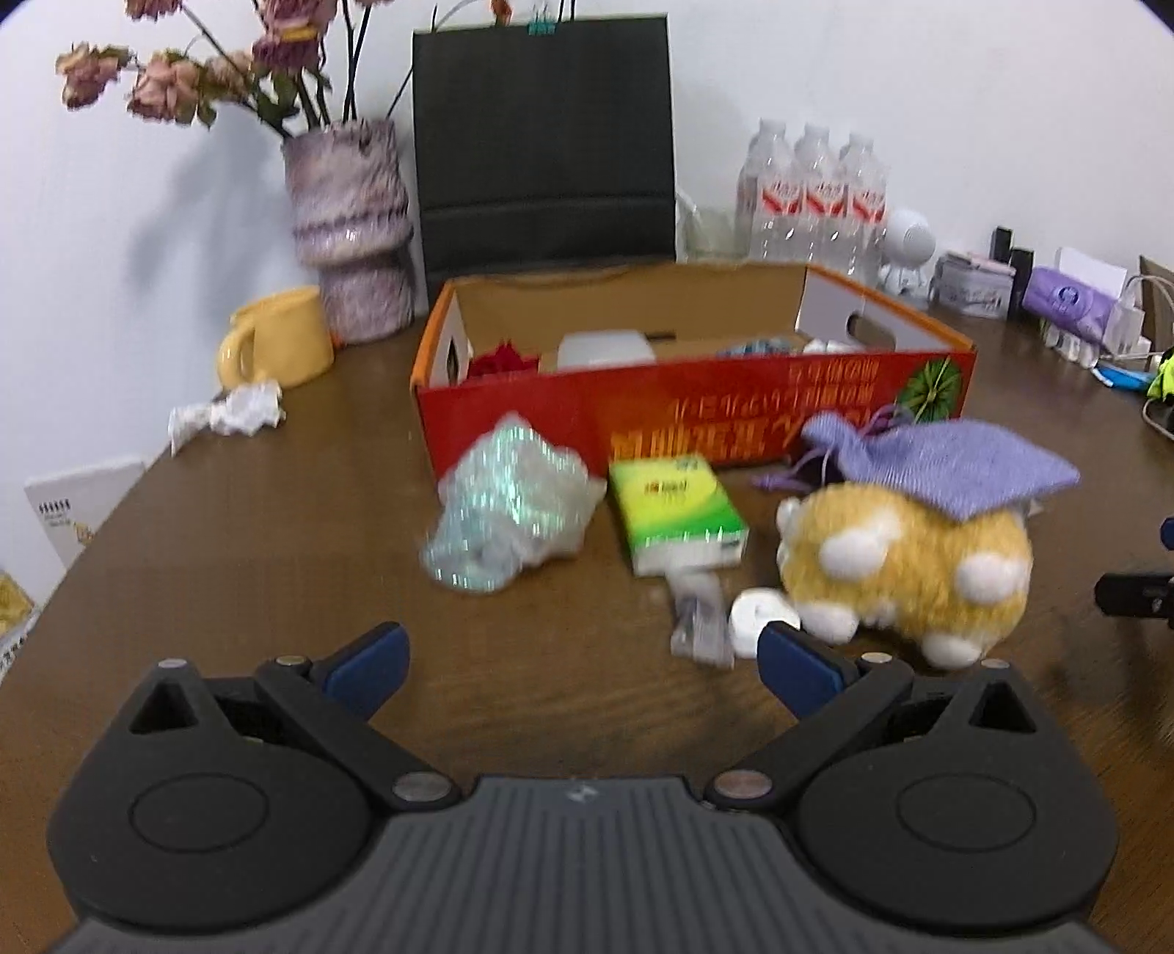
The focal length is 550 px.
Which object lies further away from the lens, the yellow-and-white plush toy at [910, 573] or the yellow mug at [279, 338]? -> yellow mug
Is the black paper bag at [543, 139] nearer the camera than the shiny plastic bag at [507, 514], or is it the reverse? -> shiny plastic bag
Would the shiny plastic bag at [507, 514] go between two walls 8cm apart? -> yes
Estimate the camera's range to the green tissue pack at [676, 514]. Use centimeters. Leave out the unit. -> 23.7
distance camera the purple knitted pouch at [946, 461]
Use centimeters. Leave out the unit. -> 18.6
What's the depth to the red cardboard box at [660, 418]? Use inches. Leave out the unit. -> 10.4
